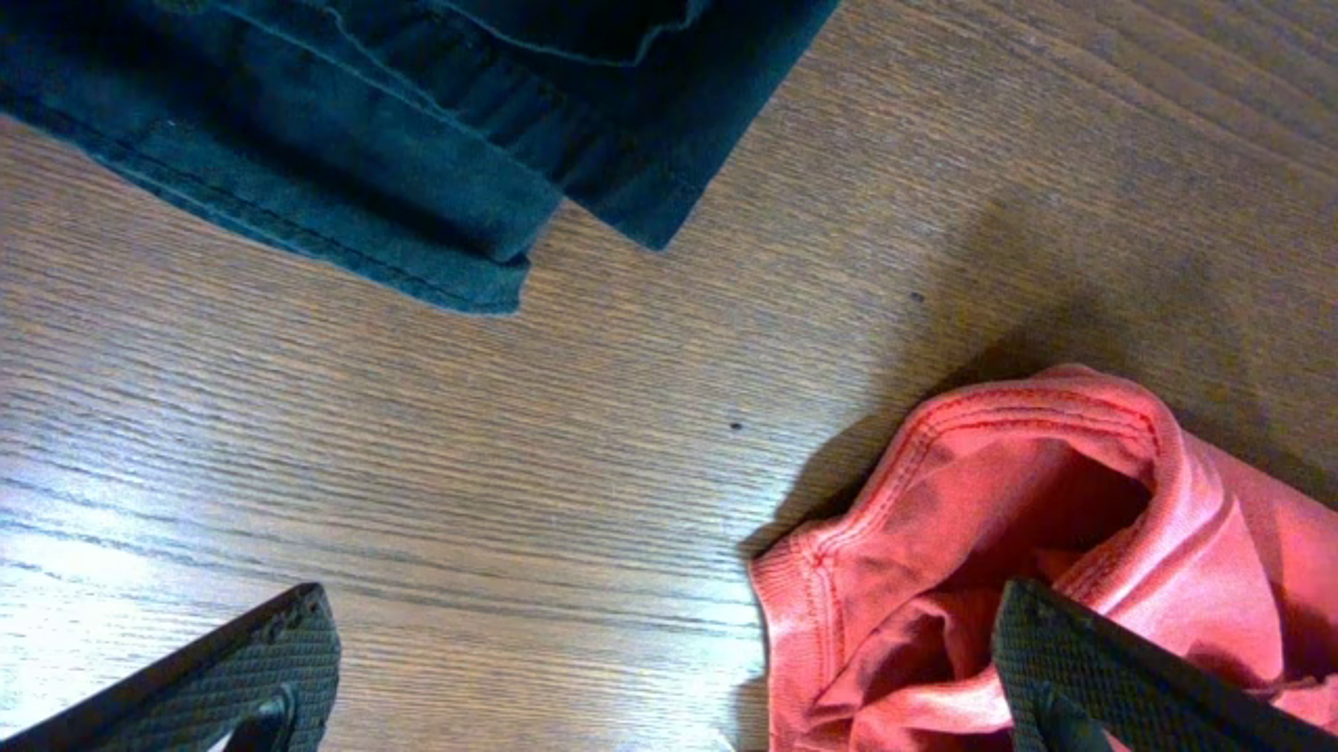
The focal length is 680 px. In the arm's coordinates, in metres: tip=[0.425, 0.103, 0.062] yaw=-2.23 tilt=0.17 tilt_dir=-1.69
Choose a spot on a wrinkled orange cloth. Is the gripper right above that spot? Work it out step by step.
Wrinkled orange cloth: pixel (1048, 481)
Going straight down, the gripper lands at: (624, 412)
Offset right in the image ~ 0.104 m
Offset up in the image ~ -0.018 m
Image right, in the arm's axes = (cos(yaw), sin(yaw)) = (cos(-2.23), sin(-2.23)) = (-0.612, -0.790)
Image up, in the arm's axes = (-sin(yaw), cos(yaw)) = (0.790, -0.612)
Move = offset right * image right + offset up * image up = 0.104 * (-0.612, -0.790) + (-0.018) * (0.790, -0.612) = (-0.078, -0.071) m
Target = tip + move = (0.425, 0.103) + (-0.078, -0.071) = (0.347, 0.032) m
Length of the move = sqrt((-0.078)**2 + (-0.071)**2) = 0.105 m
Lined up (within 0.02 m)? 0.105 >= 0.02, so no
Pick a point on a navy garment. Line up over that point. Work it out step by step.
Navy garment: pixel (379, 132)
Going straight down, the gripper lands at: (624, 412)
Offset right in the image ~ -0.039 m
Offset up in the image ~ 0.063 m
Image right, in the arm's axes = (cos(yaw), sin(yaw)) = (cos(-2.23), sin(-2.23)) = (-0.612, -0.790)
Image up, in the arm's axes = (-sin(yaw), cos(yaw)) = (0.790, -0.612)
Move = offset right * image right + offset up * image up = -0.039 * (-0.612, -0.790) + 0.063 * (0.790, -0.612) = (0.074, -0.008) m
Target = tip + move = (0.425, 0.103) + (0.074, -0.008) = (0.499, 0.095) m
Length of the move = sqrt(0.074**2 + (-0.008)**2) = 0.074 m
Lined up to begin with (within 0.02 m)? 0.074 >= 0.02, so no
